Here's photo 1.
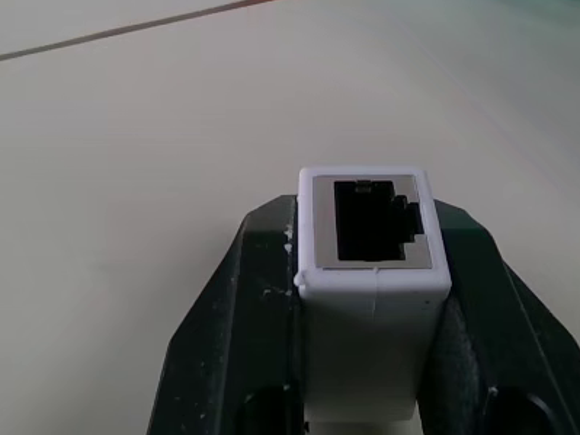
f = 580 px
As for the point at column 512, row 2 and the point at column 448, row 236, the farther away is the point at column 512, row 2.
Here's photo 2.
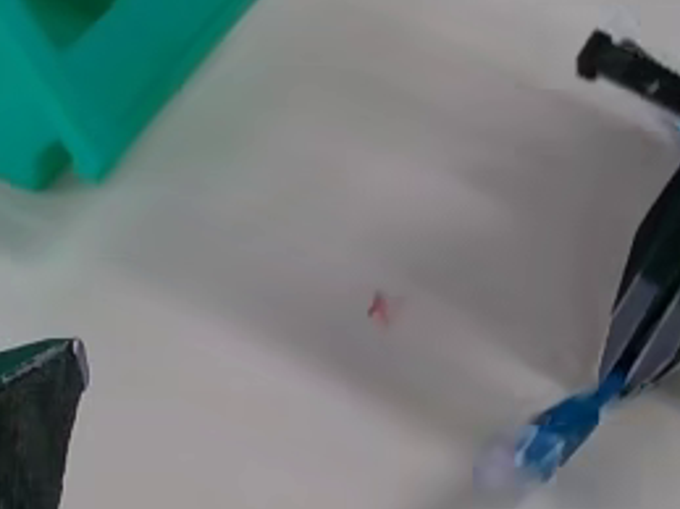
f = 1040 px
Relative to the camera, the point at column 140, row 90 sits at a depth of 0.278 metres.
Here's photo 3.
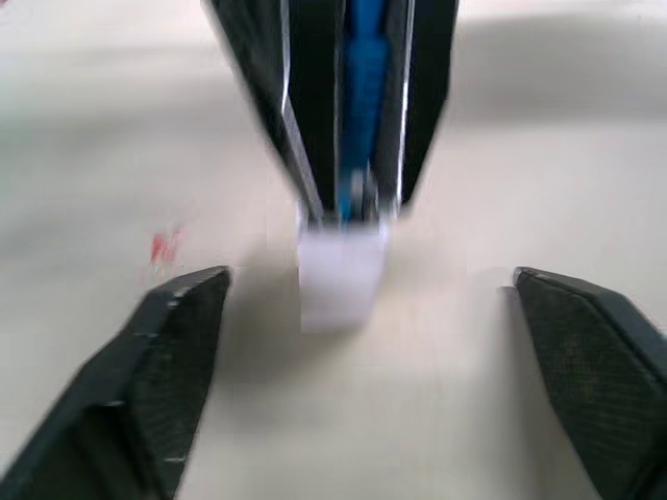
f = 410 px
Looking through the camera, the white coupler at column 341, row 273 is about 0.086 metres away.
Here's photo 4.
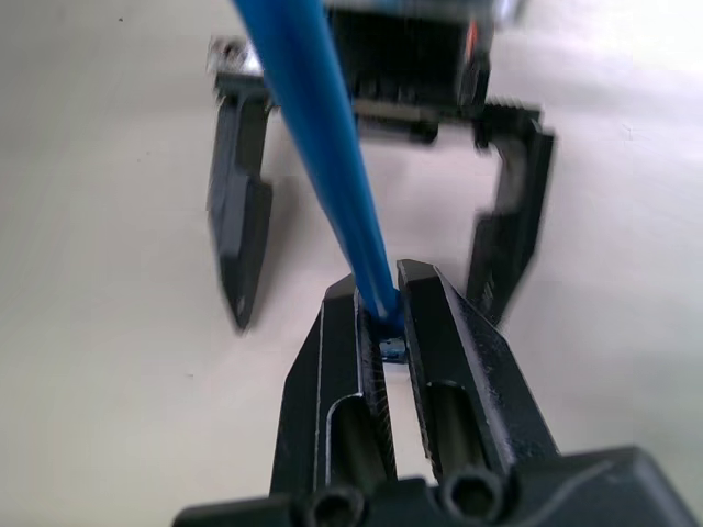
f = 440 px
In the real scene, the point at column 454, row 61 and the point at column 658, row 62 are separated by 0.109 metres, point to point.
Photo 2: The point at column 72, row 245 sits 0.274 metres from the camera.
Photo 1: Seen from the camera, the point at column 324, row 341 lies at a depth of 0.074 metres.
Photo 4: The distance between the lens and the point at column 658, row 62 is 0.165 metres.
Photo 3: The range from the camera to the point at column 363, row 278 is 0.088 metres.
